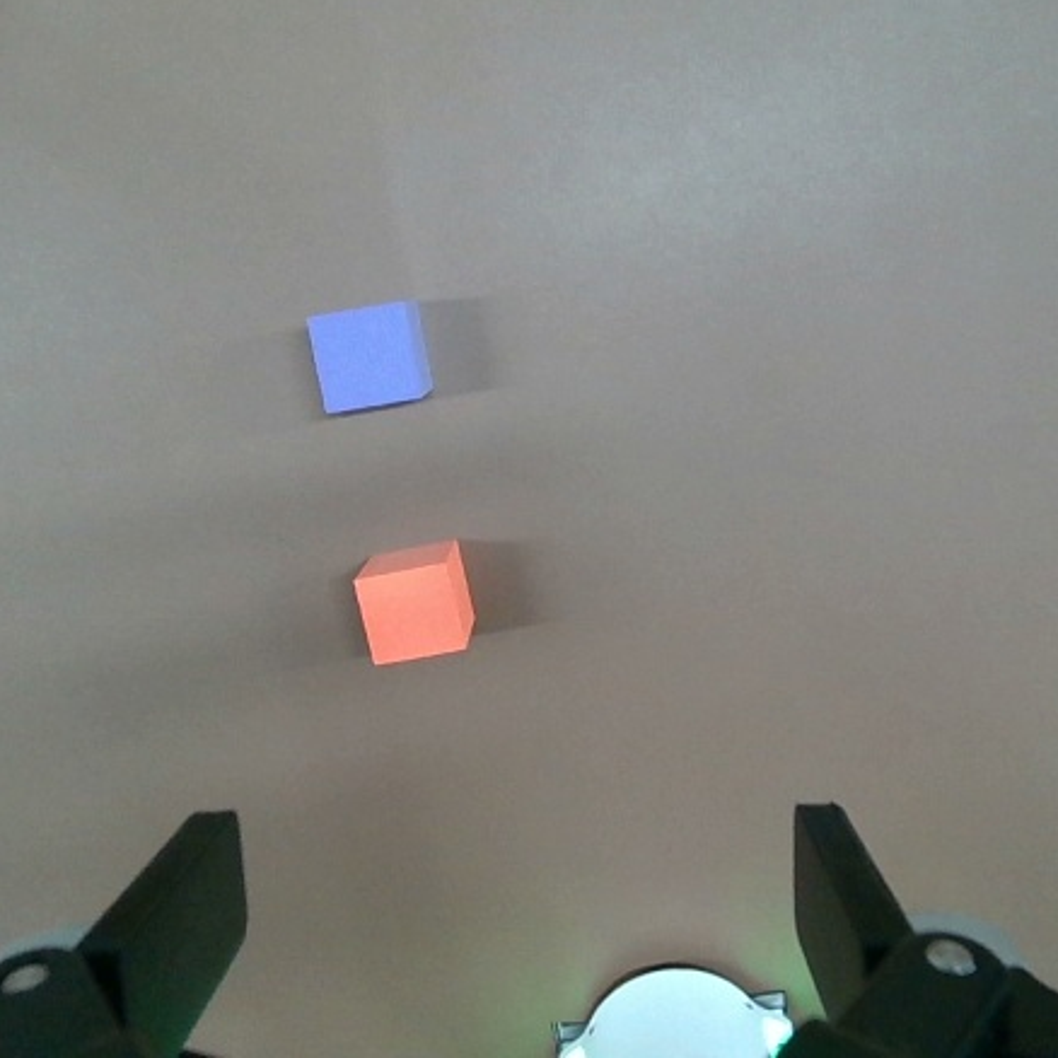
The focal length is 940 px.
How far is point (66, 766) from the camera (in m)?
0.689
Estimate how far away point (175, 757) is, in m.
0.689
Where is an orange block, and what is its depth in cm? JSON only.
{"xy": [416, 605], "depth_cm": 60.5}
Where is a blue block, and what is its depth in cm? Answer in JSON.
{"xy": [368, 351], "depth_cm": 57.0}
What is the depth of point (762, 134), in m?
0.601
